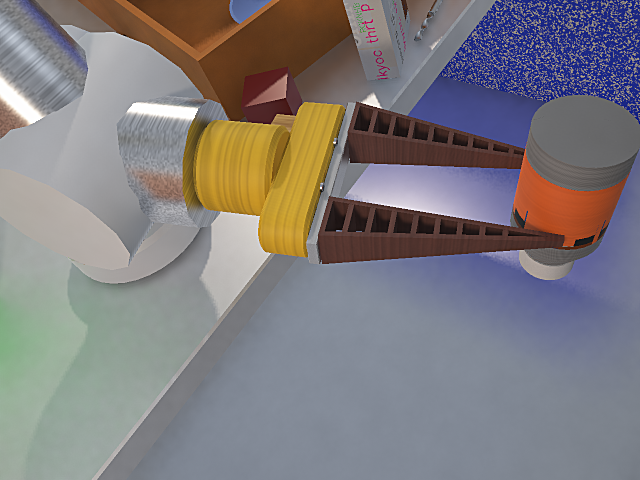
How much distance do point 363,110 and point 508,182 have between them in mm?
989

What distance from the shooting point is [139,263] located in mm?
495

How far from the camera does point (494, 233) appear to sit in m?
0.32

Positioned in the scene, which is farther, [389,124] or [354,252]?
[389,124]

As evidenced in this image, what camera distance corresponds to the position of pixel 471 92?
1.47 metres

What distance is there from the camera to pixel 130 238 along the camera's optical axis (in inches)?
13.96

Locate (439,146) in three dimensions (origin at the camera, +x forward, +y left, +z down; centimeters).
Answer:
(35.3, -6.5, -5.1)

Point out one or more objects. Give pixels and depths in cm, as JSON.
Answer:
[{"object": "bottle", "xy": [573, 178], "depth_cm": 28.5}]

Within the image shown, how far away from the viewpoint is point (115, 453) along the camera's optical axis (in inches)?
16.96

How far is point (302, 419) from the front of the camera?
1.13m

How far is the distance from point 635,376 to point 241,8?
2.650 ft

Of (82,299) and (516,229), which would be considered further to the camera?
(82,299)

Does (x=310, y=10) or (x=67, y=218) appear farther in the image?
(x=310, y=10)

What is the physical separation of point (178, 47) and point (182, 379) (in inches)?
11.08

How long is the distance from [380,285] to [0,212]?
92.3 centimetres

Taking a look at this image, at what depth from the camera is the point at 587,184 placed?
0.939 feet

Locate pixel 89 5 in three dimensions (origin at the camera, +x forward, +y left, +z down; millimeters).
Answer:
(775, 276, -281)

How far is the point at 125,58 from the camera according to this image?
0.36 m
